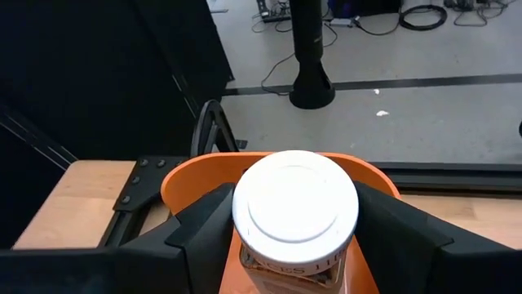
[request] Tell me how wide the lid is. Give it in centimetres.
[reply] ~4.2cm
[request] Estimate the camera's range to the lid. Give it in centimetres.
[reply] ~9.1cm
